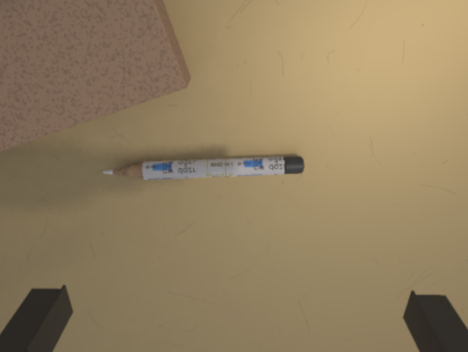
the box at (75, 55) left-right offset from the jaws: 0.07 metres left
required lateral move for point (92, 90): left
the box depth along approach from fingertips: 0.08 metres
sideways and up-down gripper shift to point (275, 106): 0.02 metres right and 0.02 metres up
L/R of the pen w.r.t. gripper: left
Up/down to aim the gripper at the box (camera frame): up
